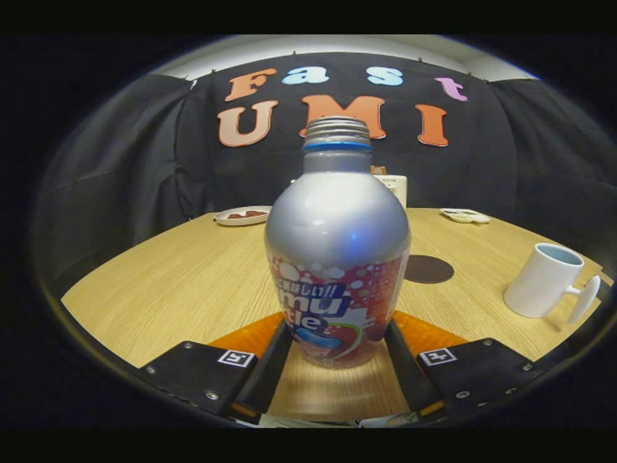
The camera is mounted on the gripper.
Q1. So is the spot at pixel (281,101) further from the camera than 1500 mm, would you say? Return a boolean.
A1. False

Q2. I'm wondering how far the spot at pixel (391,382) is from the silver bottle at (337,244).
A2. 120 mm.

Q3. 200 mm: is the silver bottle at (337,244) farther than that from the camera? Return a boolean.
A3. False

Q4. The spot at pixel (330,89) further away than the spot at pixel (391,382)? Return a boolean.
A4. True

